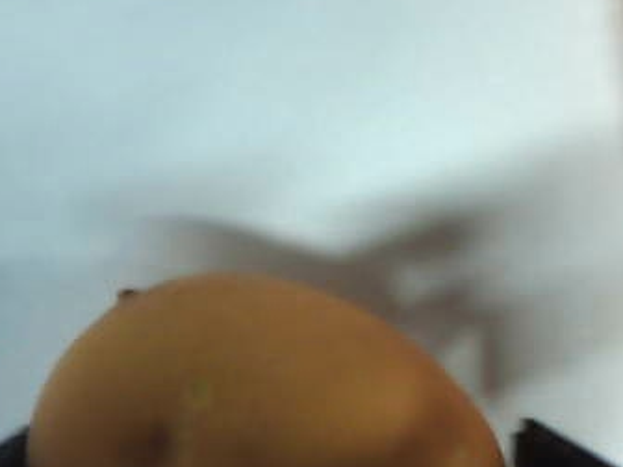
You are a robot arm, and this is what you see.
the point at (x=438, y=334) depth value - 16.0 cm
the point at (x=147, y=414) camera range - 10.0 cm
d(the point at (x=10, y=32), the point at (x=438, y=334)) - 9.3 cm
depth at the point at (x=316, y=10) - 15.0 cm
